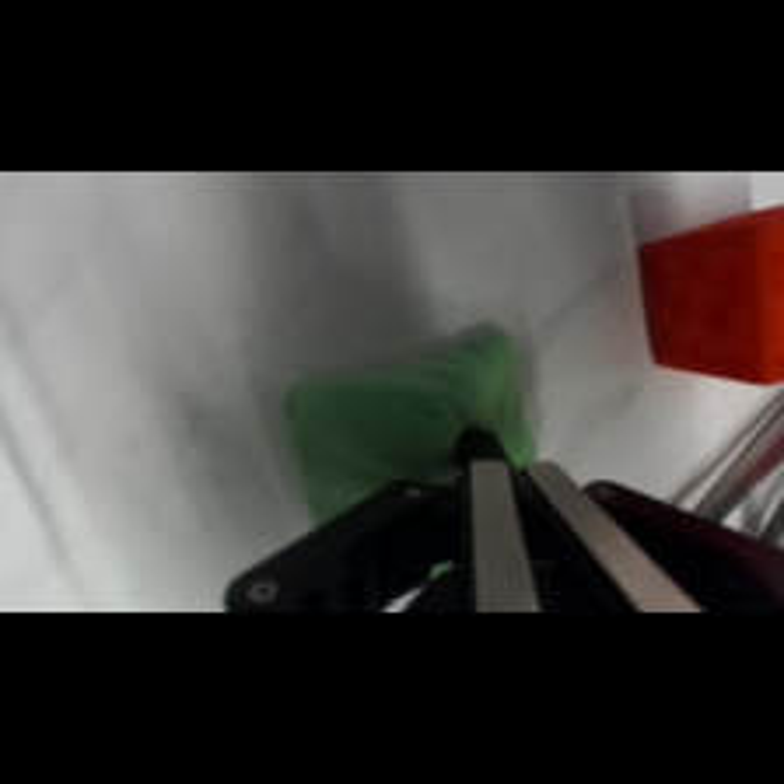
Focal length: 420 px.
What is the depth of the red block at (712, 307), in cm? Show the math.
Real span ≈ 5.3 cm
Edges: (712, 229), (712, 372)
Span in pixels = 372 - 229 = 143 px
Distance from the camera = focal length × real span / span in pixels = 420 × 5.3 / 143 = 15.6 cm
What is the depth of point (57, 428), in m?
0.163
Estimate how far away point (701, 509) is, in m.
0.200
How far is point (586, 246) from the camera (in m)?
0.177
